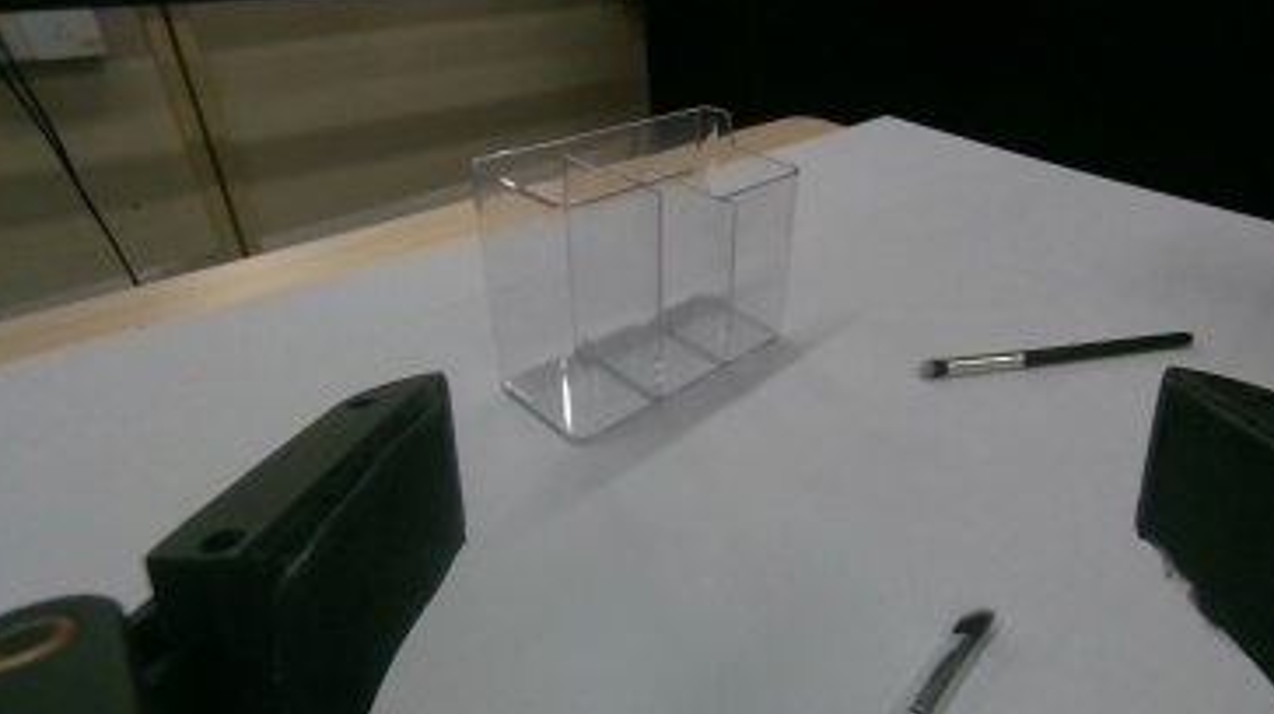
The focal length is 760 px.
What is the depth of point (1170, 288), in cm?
43.9
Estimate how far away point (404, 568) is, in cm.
7.5
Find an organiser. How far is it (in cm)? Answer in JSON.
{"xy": [635, 211], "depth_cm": 26.7}
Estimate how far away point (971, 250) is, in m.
0.474
